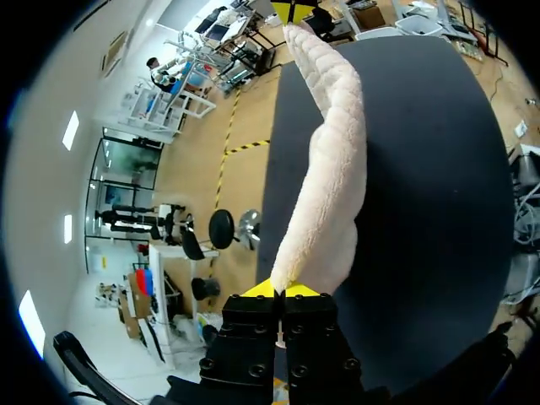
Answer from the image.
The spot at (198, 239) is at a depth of 2.06 meters.
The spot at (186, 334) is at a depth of 1.68 meters.
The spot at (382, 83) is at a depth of 0.32 meters.
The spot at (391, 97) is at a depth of 0.31 meters.
